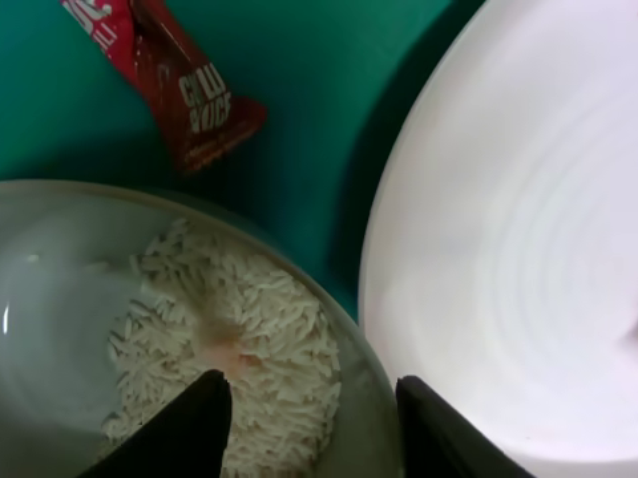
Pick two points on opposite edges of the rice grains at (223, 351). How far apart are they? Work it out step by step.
Physical size ≈ 5.9 cm
Opposite edges: (125, 325), (339, 383)
Apparent size = √((339 - 125)² + (383 - 325)²) = 222 px
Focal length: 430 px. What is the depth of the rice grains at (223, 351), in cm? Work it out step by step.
Depth = focal length · physical size / apparent size = 430 · 5.9 / 222 = 11.4 cm
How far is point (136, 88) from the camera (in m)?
0.099
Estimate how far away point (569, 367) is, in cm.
13.4
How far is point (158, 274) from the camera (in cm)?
10.9
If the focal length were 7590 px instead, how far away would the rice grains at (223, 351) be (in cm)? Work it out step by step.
Depth = focal length · physical size / apparent size = 7590 · 5.9 / 222 = 201.7 cm
